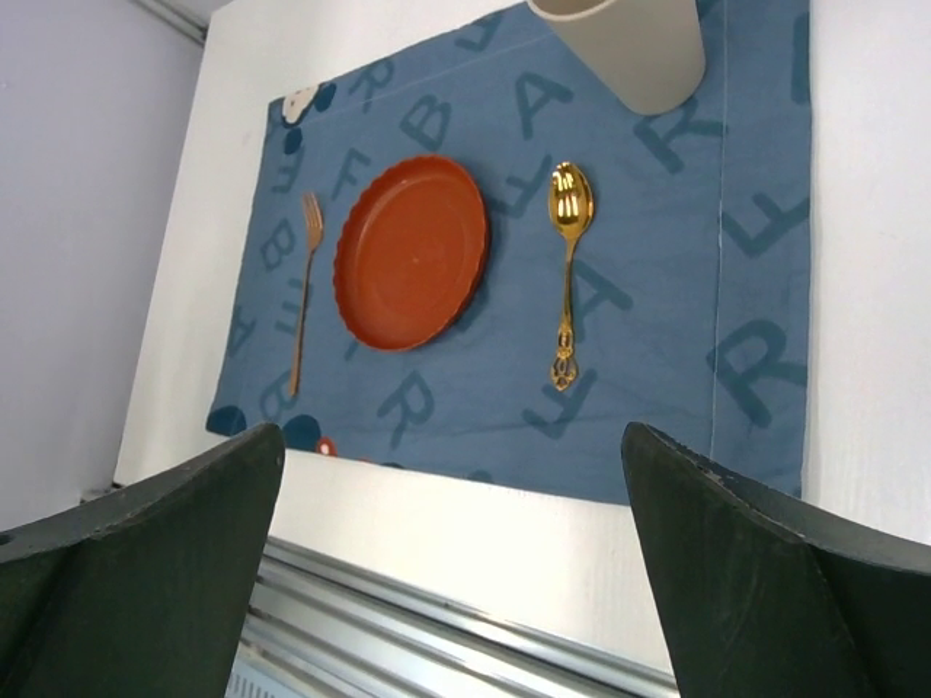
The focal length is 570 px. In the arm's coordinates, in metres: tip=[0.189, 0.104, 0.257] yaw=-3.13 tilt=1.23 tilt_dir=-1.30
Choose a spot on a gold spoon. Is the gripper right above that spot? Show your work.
Gold spoon: at (570, 192)
Where the gripper would land: (687, 477)
Offset right in the picture ≈ -0.057 m
Offset up in the picture ≈ 0.202 m
Picture right, in the arm's axes = (cos(yaw), sin(yaw)) = (cos(-3.13), sin(-3.13)) = (-1.000, -0.012)
Picture up, in the arm's axes = (-sin(yaw), cos(yaw)) = (0.012, -1.000)
Move = offset right * picture right + offset up * picture up = -0.057 * (-1.000, -0.012) + 0.202 * (0.012, -1.000) = (0.059, -0.201) m
New position = tip + move = (0.189, 0.104) + (0.059, -0.201) = (0.248, -0.097) m
Distance to move = sqrt(0.059^2 + (-0.201)^2) = 0.209 m
Lined up (within 0.02 m)? 0.209 >= 0.02, so no
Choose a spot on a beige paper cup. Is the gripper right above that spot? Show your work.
Beige paper cup: at (642, 44)
Where the gripper would land: (687, 477)
Offset right in the picture ≈ 0.020 m (measured in the arm's xy plane; from this camera angle, the point appears left of the landing spot)
Offset up in the picture ≈ 0.239 m
Picture right, in the arm's axes = (cos(yaw), sin(yaw)) = (cos(-3.13), sin(-3.13)) = (-1.000, -0.012)
Picture up, in the arm's axes = (-sin(yaw), cos(yaw)) = (0.012, -1.000)
Move = offset right * picture right + offset up * picture up = 0.020 * (-1.000, -0.012) + 0.239 * (0.012, -1.000) = (-0.017, -0.239) m
New position = tip + move = (0.189, 0.104) + (-0.017, -0.239) = (0.172, -0.135) m
Distance to move = sqrt((-0.017)^2 + (-0.239)^2) = 0.240 m
Lined up (within 0.02 m)? 0.240 >= 0.02, so no
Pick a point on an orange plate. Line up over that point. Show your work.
Orange plate: at (412, 250)
Where the gripper would land: (687, 477)
Offset right in the picture ≈ -0.218 m
Offset up in the picture ≈ 0.205 m
Picture right, in the arm's axes = (cos(yaw), sin(yaw)) = (cos(-3.13), sin(-3.13)) = (-1.000, -0.012)
Picture up, in the arm's axes = (-sin(yaw), cos(yaw)) = (0.012, -1.000)
Move = offset right * picture right + offset up * picture up = -0.218 * (-1.000, -0.012) + 0.205 * (0.012, -1.000) = (0.220, -0.202) m
New position = tip + move = (0.189, 0.104) + (0.220, -0.202) = (0.409, -0.098) m
Distance to move = sqrt(0.220^2 + (-0.202)^2) = 0.299 m
Already lined up (within 0.02 m)? 0.299 >= 0.02, so no
